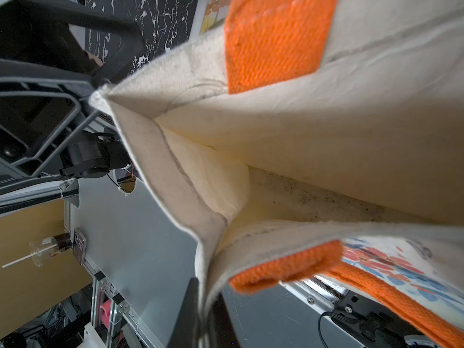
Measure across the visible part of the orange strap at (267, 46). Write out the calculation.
Physical size ≈ 3.3 cm
Opposite edges: (225, 46), (324, 46)
Size in pixels = 324 − 225 = 99 px
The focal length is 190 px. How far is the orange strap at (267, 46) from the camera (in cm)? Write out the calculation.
Depth = focal length × physical size ÷ size in pixels = 190 × 3.3 ÷ 99 = 6.3 cm
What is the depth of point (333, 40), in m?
0.06
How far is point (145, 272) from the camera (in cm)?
55.8
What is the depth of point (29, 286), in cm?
80.3
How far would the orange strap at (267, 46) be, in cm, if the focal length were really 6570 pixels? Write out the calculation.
Depth = focal length × physical size ÷ size in pixels = 6570 × 3.3 ÷ 99 = 219.0 cm
